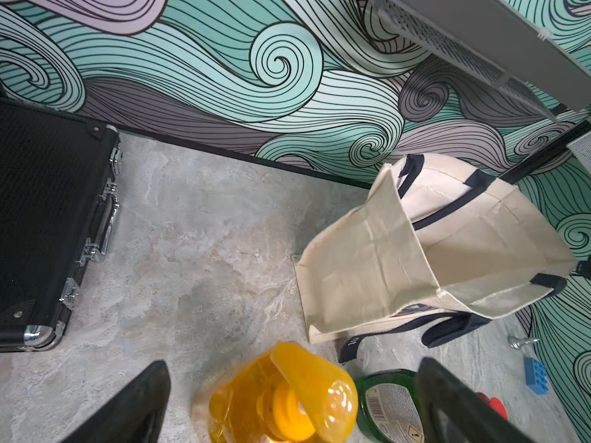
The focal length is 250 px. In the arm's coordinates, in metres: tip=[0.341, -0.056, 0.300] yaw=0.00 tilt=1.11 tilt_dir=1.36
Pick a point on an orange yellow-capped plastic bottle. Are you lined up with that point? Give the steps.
Orange yellow-capped plastic bottle: pixel (273, 408)
Going straight down, the gripper lands at: (232, 385)
Gap right in the picture ≈ 0.019 m
Gap up in the picture ≈ -0.013 m
Picture right, in the arm's axes = (cos(yaw), sin(yaw)) = (cos(0.00), sin(0.00)) = (1.000, 0.000)
Picture up, in the arm's axes = (-sin(yaw), cos(yaw)) = (0.000, 1.000)
Move = gap right × picture right + gap up × picture up = 0.019 × (1.000, 0.000) + (-0.013) × (0.000, 1.000) = (0.019, -0.013) m
New position = tip + move = (0.341, -0.056) + (0.019, -0.013) = (0.360, -0.069) m
Distance to move = √(0.019² + (-0.013)²) = 0.023 m
Lined up (within 0.02 m)? 0.023 ≥ 0.02, so no
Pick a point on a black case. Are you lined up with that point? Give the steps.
Black case: pixel (32, 162)
Going straight down, the gripper lands at: (232, 385)
Gap right in the picture ≈ -0.261 m
Gap up in the picture ≈ 0.228 m
Picture right, in the arm's axes = (cos(yaw), sin(yaw)) = (cos(0.00), sin(0.00)) = (1.000, 0.000)
Picture up, in the arm's axes = (-sin(yaw), cos(yaw)) = (0.000, 1.000)
Move = gap right × picture right + gap up × picture up = -0.261 × (1.000, 0.000) + 0.228 × (0.000, 1.000) = (-0.261, 0.228) m
New position = tip + move = (0.341, -0.056) + (-0.261, 0.228) = (0.080, 0.172) m
Distance to move = √((-0.261)² + 0.228²) = 0.347 m
Lined up (within 0.02 m)? 0.347 ≥ 0.02, so no
